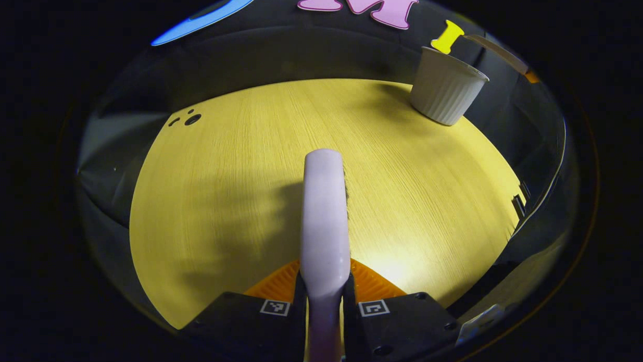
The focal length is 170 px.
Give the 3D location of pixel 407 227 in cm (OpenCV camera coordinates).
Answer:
(12.1, 7.4, 20.2)

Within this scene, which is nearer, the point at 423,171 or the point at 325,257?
the point at 325,257

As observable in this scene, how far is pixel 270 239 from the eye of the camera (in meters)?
0.189

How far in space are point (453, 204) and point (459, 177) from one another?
0.086m

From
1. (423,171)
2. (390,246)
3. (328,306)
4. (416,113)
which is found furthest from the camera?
(416,113)

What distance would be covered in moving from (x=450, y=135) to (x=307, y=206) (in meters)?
0.457

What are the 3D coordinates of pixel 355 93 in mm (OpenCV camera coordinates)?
(98, -284, 409)

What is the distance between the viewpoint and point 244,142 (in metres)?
0.282

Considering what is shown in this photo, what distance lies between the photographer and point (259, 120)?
322 millimetres

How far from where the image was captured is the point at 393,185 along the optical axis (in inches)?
9.52

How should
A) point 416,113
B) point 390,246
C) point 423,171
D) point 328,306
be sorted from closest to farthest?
point 328,306 → point 390,246 → point 423,171 → point 416,113

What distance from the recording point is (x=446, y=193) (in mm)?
236

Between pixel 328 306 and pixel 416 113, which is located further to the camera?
pixel 416 113

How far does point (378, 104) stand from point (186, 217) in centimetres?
50.6

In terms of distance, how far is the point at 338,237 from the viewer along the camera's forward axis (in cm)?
10.5

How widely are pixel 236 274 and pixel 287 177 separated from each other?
6.76 inches

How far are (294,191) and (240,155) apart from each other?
12.8cm

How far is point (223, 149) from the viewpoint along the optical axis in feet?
0.892

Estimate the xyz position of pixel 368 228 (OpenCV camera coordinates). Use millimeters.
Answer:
(61, 70, 202)

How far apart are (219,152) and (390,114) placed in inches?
15.47

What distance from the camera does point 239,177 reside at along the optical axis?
23.9 cm

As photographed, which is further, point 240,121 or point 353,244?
point 240,121

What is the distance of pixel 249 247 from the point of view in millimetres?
181
